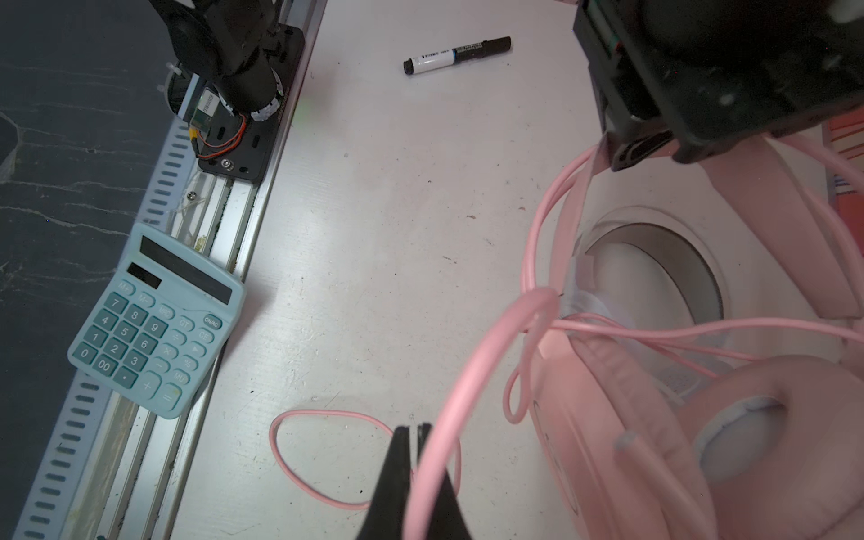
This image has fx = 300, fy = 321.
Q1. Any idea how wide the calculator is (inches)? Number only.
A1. 4.8

